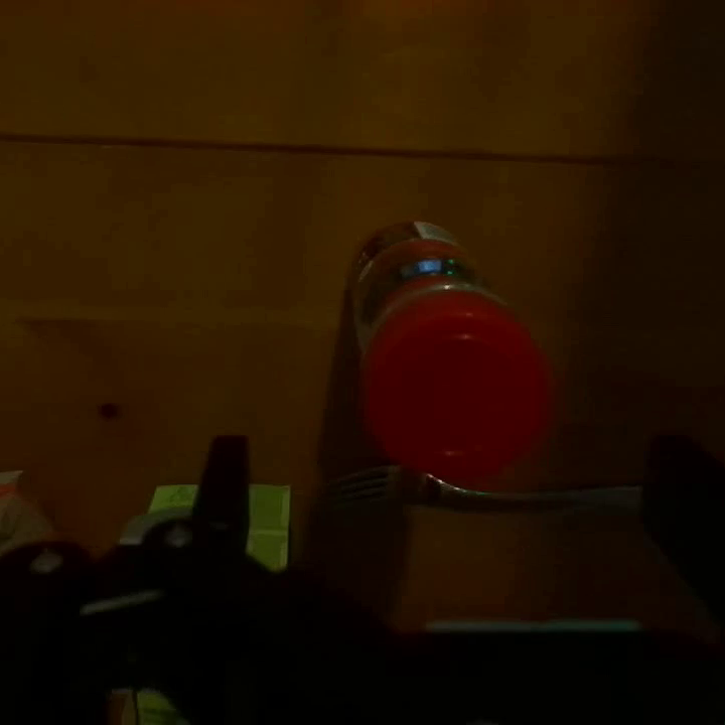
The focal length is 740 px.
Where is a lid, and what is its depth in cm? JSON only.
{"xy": [454, 369], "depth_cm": 20.2}
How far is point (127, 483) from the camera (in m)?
0.390
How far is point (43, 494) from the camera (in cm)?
39.3
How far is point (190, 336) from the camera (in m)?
0.355
